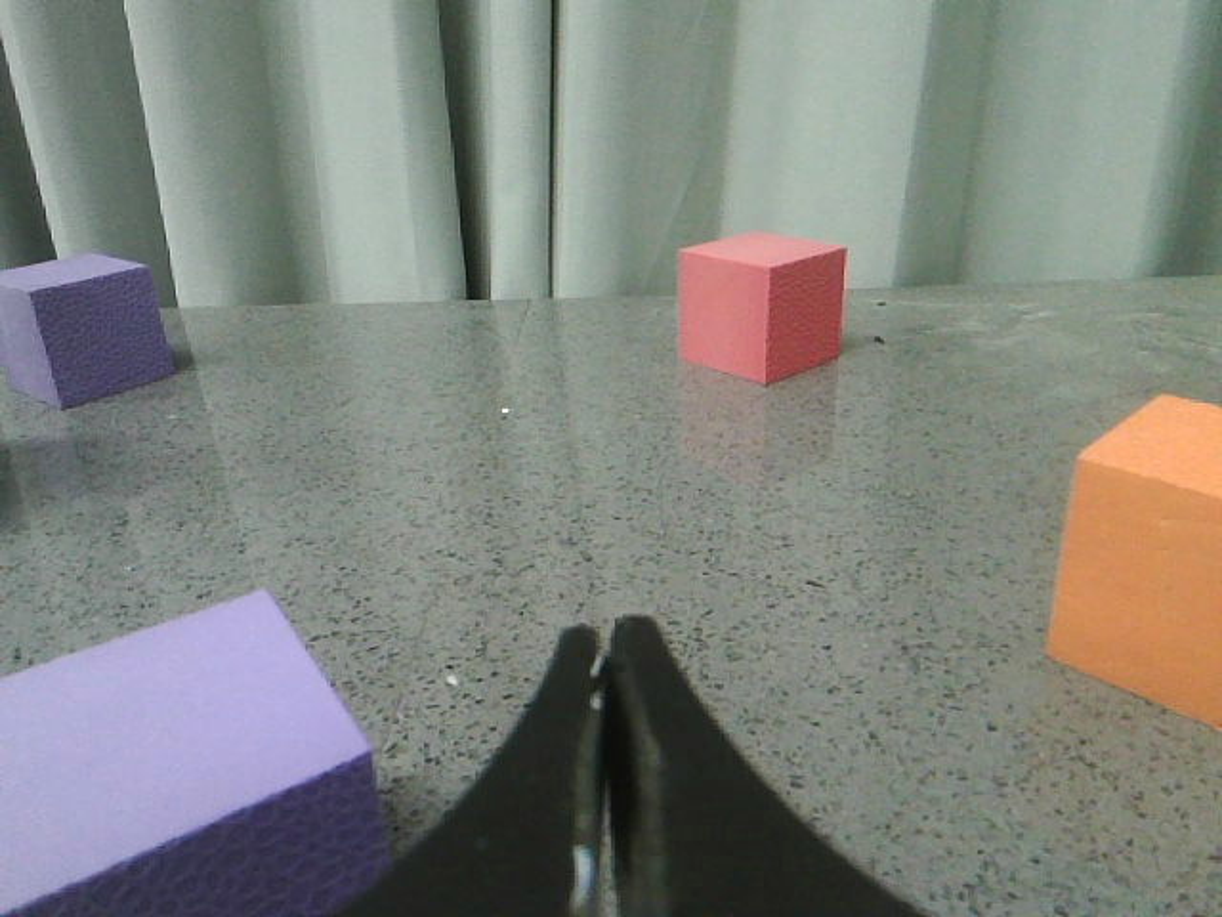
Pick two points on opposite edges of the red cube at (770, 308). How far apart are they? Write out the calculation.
Physical size ≈ 8.4 cm
Edge pixels: (679, 303), (843, 313)
Size in the image = √((843 − 679)² + (313 − 303)²) = 164 px
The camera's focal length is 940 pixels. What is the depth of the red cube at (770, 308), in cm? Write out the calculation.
Depth = focal length × physical size / size in the image = 940 × 8.4 / 164 = 48.1 cm
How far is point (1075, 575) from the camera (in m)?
0.25
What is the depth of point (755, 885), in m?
0.06
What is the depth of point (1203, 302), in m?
0.57
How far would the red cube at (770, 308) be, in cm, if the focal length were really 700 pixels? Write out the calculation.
Depth = focal length × physical size / size in the image = 700 × 8.4 / 164 = 35.9 cm
